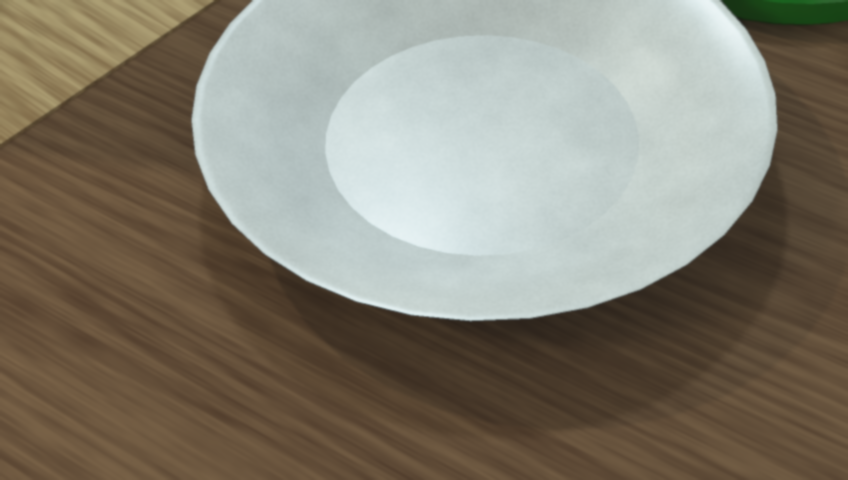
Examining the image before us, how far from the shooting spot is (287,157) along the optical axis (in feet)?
1.133

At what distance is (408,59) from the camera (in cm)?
38.0

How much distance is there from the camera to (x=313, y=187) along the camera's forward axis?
340 millimetres

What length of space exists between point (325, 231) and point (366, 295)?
3.5cm

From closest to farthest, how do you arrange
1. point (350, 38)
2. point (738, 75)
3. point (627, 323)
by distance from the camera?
point (627, 323), point (738, 75), point (350, 38)

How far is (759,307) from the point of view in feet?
1.038

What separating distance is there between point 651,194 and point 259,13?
0.131m

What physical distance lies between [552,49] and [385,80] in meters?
0.053

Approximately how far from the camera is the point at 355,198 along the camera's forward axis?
341 mm

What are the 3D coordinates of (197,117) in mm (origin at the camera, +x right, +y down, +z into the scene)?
(-63, -34, 339)

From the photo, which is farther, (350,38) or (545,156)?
(350,38)

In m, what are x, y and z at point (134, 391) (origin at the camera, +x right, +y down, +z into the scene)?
(-0.073, 0.038, 0.306)

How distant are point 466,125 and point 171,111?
9.1 cm

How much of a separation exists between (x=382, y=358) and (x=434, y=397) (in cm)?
1.8

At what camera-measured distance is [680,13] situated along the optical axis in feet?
1.206

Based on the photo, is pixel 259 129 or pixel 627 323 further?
pixel 259 129

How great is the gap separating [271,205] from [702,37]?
0.452 feet

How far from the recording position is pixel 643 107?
35.9cm

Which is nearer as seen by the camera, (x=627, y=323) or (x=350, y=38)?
(x=627, y=323)

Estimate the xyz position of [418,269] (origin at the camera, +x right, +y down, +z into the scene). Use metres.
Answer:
(-0.001, 0.008, 0.316)

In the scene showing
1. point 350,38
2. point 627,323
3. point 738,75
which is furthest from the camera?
point 350,38

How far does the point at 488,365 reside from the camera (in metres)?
0.307

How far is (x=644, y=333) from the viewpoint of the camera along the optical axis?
31.2 centimetres
